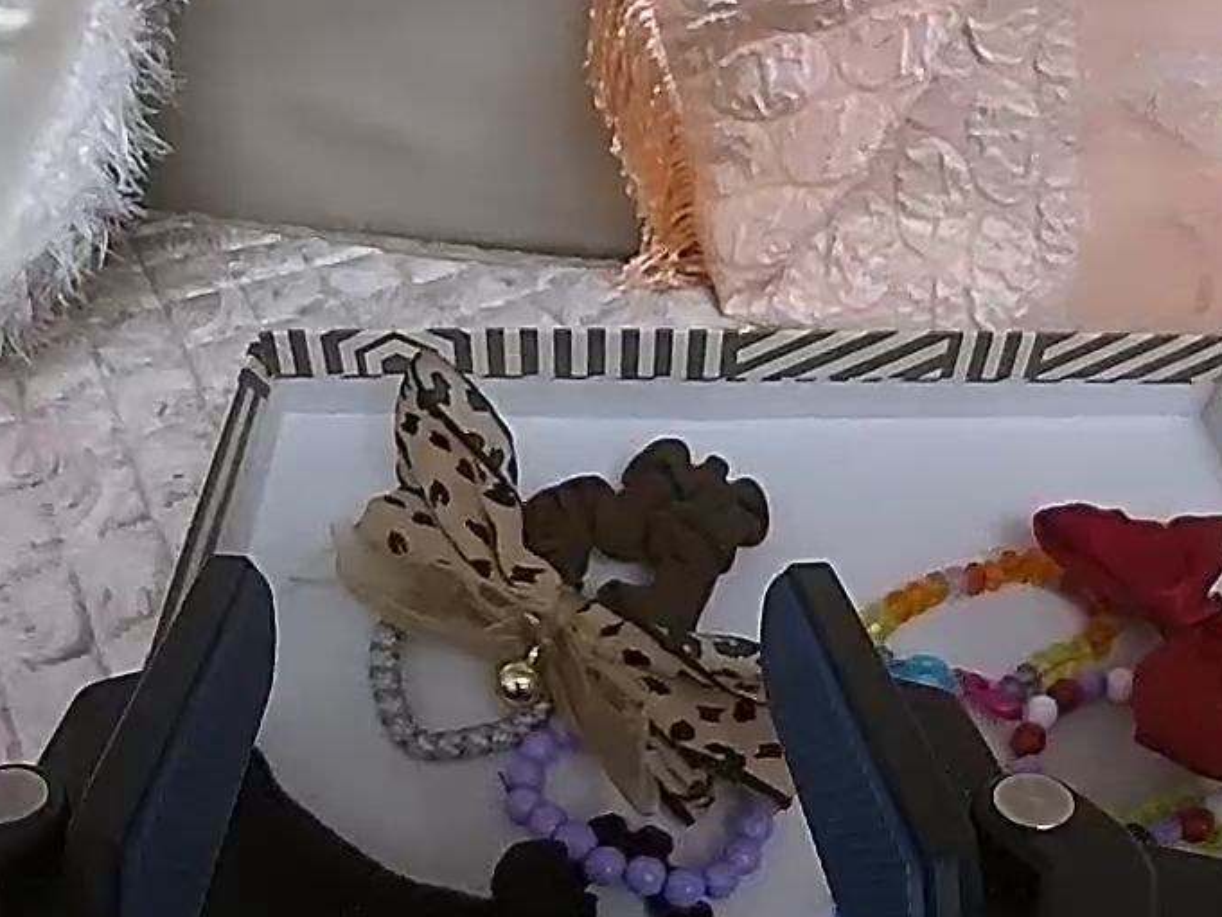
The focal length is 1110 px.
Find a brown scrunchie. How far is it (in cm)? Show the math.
Location: (681, 515)
Opposite edges: (578, 476), (724, 573)
Size in pixels = sqrt((724 - 578)^2 + (573 - 476)^2) = 175 px
Real size: about 4.7 cm
Distance from the camera = focal length * real size / size in pixels = 1110 * 4.7 / 175 = 29.8 cm
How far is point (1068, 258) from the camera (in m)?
0.352
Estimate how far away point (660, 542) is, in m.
0.285
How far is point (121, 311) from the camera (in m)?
0.416
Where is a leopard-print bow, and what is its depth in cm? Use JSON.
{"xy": [671, 718], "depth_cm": 24.2}
